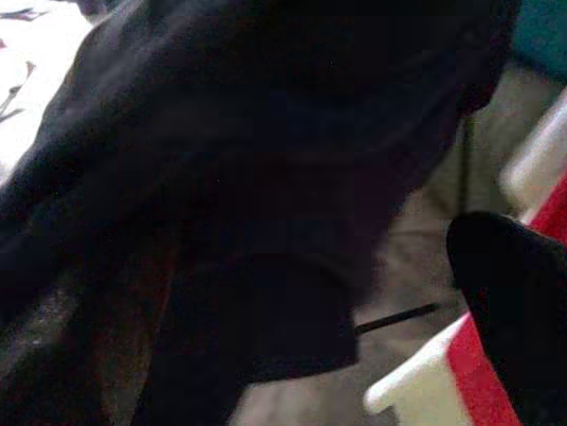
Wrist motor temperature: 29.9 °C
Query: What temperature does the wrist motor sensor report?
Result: The wrist motor sensor reports 29.9 °C.
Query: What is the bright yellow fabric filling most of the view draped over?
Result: The fabric filling most of the view is black or very dark, not bright yellow.
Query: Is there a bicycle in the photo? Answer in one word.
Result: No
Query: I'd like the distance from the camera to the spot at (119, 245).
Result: 6.8 cm.
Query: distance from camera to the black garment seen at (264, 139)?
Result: 7.5 cm.
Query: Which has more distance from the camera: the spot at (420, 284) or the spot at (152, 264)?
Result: The spot at (420, 284).
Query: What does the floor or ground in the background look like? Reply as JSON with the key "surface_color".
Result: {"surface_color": "greyish brown"}
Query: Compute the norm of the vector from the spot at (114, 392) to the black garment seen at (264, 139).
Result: 4.6 cm.
